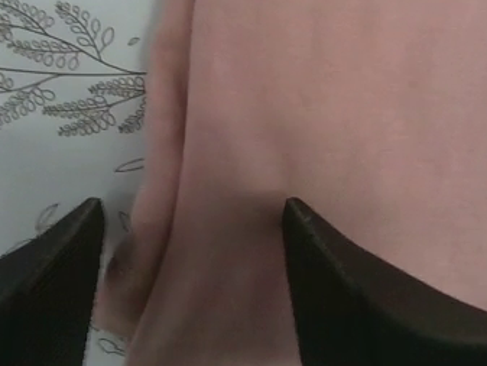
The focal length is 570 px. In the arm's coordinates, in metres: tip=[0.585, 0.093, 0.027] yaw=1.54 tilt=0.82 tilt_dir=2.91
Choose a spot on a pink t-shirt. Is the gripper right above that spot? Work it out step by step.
Pink t-shirt: at (415, 28)
Spot straight below the gripper: (191, 209)
Gap right in the image ≈ 0.061 m
Gap up in the image ≈ 0.048 m
Image right, in the arm's axes = (cos(yaw), sin(yaw)) = (cos(1.54), sin(1.54)) = (0.031, 1.000)
Image up, in the arm's axes = (-sin(yaw), cos(yaw)) = (-1.000, 0.031)
Move = gap right * image right + gap up * image up = 0.061 * (0.031, 1.000) + 0.048 * (-1.000, 0.031) = (-0.046, 0.062) m
New position = tip + move = (0.585, 0.093) + (-0.046, 0.062) = (0.539, 0.155) m
Length of the move = sqrt((-0.046)^2 + 0.062^2) = 0.077 m
Lined up (within 0.02 m)? 0.077 >= 0.02, so no
